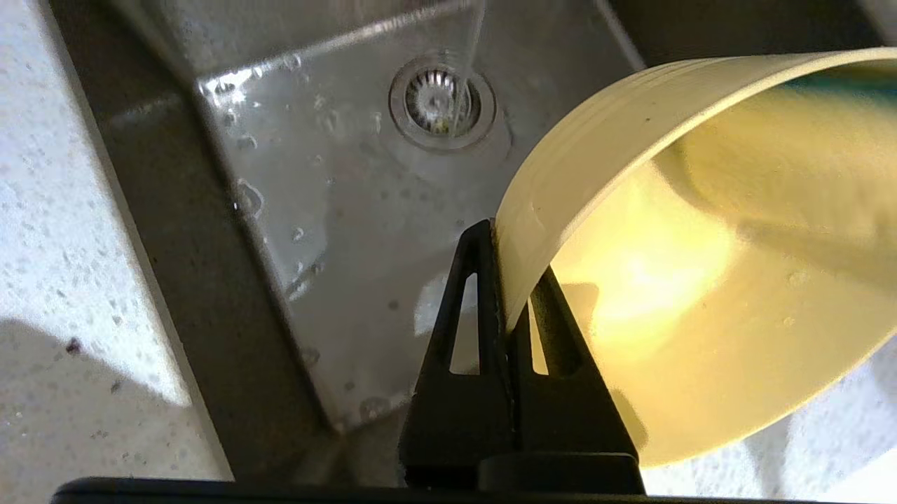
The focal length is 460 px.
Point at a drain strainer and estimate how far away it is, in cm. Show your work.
Location: (425, 93)
Edges: (397, 74), (484, 134)
Apparent size = √((484 - 397)² + (134 - 74)²) = 106 px
Actual size ≈ 12.0 cm
Depth = focal length × actual size / apparent size = 460 × 12.0 / 106 = 52.1 cm
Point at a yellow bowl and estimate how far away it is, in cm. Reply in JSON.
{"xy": [699, 201], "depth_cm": 16.0}
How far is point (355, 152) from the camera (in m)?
0.489
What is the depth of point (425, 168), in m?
0.495
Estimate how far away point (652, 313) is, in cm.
17.0
